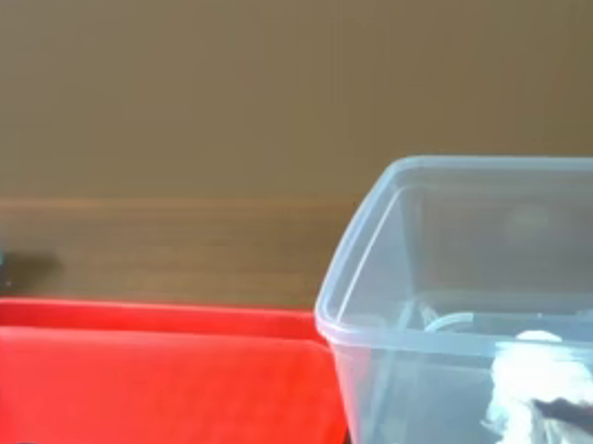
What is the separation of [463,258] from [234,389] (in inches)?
6.04

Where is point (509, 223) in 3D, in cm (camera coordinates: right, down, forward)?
(12.5, 0.1, 40.9)

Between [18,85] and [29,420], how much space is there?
0.372 m

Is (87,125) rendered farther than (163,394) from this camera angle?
Yes

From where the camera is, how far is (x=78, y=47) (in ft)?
2.138

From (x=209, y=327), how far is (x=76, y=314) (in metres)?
0.091

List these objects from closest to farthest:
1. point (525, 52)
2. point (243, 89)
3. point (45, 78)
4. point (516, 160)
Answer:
point (516, 160)
point (525, 52)
point (243, 89)
point (45, 78)

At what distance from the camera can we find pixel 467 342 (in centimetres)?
25.8

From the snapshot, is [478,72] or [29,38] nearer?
[478,72]

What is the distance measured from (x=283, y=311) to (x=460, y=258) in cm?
11.3

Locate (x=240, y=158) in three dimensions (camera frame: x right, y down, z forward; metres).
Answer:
(-0.047, -0.057, 0.657)

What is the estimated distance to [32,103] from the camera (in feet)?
2.259

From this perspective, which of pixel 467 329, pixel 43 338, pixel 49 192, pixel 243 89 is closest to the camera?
pixel 467 329

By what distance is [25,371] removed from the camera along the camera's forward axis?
45.2 cm

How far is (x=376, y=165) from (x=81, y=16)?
28.0 cm

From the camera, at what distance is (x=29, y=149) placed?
2.330 ft

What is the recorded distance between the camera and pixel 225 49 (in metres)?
0.617

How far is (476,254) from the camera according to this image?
0.426 metres

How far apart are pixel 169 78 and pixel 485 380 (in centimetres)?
45.8

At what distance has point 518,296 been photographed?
434mm

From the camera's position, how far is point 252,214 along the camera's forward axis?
24.59 inches

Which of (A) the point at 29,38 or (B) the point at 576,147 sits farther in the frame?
(A) the point at 29,38

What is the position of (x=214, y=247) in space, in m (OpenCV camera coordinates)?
(-0.061, 0.020, 0.576)
